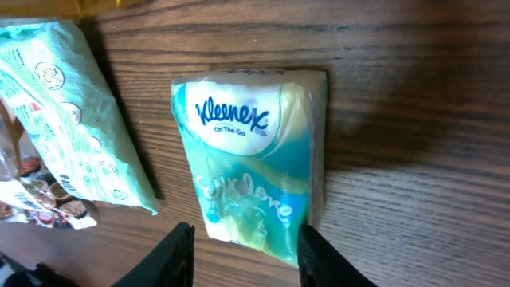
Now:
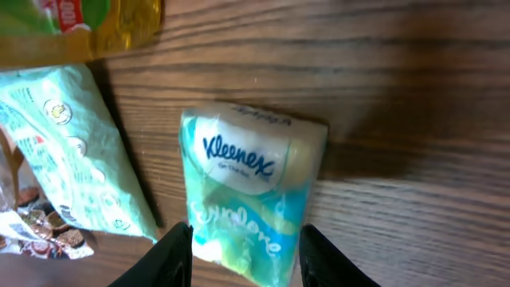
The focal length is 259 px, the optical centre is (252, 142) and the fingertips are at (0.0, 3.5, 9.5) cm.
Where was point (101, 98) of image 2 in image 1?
[95, 63]
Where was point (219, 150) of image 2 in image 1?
[212, 113]
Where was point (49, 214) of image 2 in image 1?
[52, 185]
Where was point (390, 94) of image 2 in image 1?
[399, 54]
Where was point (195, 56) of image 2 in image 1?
[191, 15]
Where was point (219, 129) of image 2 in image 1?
[209, 91]
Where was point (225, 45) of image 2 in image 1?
[222, 2]
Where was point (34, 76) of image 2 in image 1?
[23, 37]
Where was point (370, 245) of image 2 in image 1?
[370, 218]
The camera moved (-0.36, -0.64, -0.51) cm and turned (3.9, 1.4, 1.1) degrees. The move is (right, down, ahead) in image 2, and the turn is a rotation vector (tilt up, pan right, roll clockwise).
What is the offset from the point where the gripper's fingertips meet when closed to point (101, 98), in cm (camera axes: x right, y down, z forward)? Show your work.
In image 1: (95, 63)
Lens distortion: small
Corrected for the turn = (95, 63) rotated by (-3.9, -1.4, -1.1) degrees = (88, 84)
Parallax in y = 84 - 98 = -14 px
Pixels from centre = 84 - 142 = -58 px
Depth = (focal length × move down - pixels from centre × move ahead) / parallax = (259 × (-0.64) - (-58) × (-0.51)) / (-14) = (-165.76 - 29.58) / (-14) = -195.34 / (-14) = 14.0 cm
Right of the camera = (x - centre x) × depth / focal length = (101 - 252) × 14.0 / 259 = -8.2 cm
Down from the camera = (y - centre y) × depth / focal length = (98 - 142) × 14.0 / 259 = -2.4 cm
Offset = (right, down, depth) - fingertips = (-8.2, -2.4, 14.0) - (0.0, 3.5, 9.5) = (-8.2, -5.9, 4.5) cm
Between the fingers? no
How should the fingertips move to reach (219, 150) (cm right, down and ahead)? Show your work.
In image 1: (212, 113)
Lens distortion: small
Corrected for the turn = (212, 113) rotated by (-3.9, -1.4, -1.1) degrees = (205, 131)
Parallax in y = 131 - 150 = -19 px
Pixels from centre = 131 - 142 = -11 px
Depth = (focal length × move down - pixels from centre × move ahead) / parallax = (259 × (-0.64) - (-11) × (-0.51)) / (-19) = (-165.76 - 5.61) / (-19) = -171.37 / (-19) = 9.0 cm
Right of the camera = (x - centre x) × depth / focal length = (219 - 252) × 9.0 / 259 = -1.1 cm
Down from the camera = (y - centre y) × depth / focal length = (150 - 142) × 9.0 / 259 = 0.3 cm
Offset = (right, down, depth) - fingertips = (-1.1, 0.3, 9.0) - (0.0, 3.5, 9.5) = (-1.1, -3.2, -0.5) cm
Between the fingers? no
